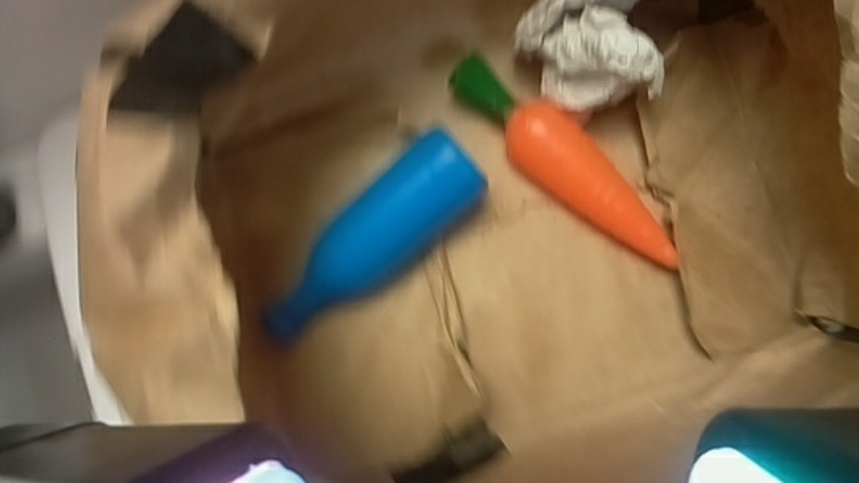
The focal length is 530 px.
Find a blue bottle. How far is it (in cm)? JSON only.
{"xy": [381, 230], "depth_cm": 20.7}
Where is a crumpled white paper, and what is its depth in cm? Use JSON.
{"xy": [590, 34], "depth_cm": 19.2}
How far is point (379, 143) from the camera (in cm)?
23.3
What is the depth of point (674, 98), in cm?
23.4
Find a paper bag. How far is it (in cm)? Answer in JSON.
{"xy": [824, 205], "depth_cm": 22.5}
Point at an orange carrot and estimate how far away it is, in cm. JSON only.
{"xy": [587, 179], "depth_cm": 21.9}
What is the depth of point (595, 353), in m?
0.24
